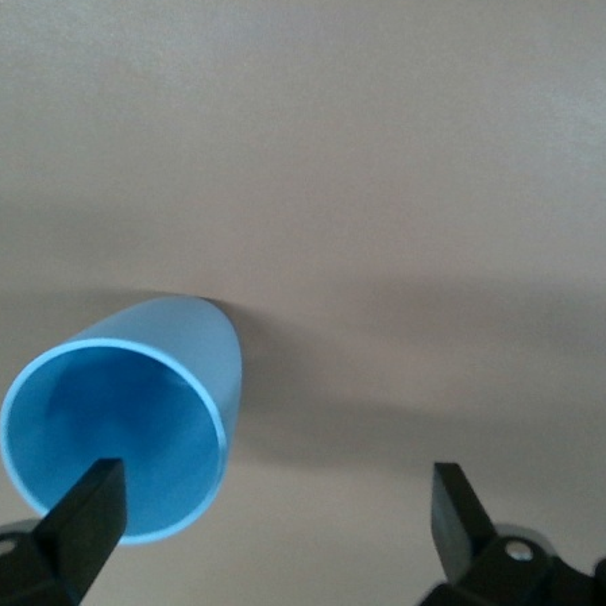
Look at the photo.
the paler grey-blue cup located at (x=142, y=389) offset from fingertips along pointing direction: 10.0 centimeters
the paler grey-blue cup located at (x=142, y=389) offset left or right of the gripper: left: 7.7 centimeters
